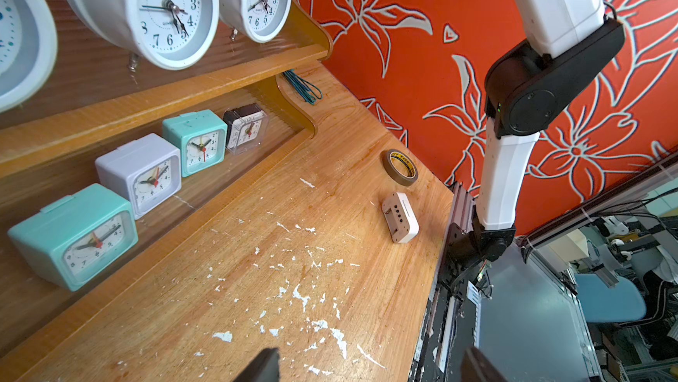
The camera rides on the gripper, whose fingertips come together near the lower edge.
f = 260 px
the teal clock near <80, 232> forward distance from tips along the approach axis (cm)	10
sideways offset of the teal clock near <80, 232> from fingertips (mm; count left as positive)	212
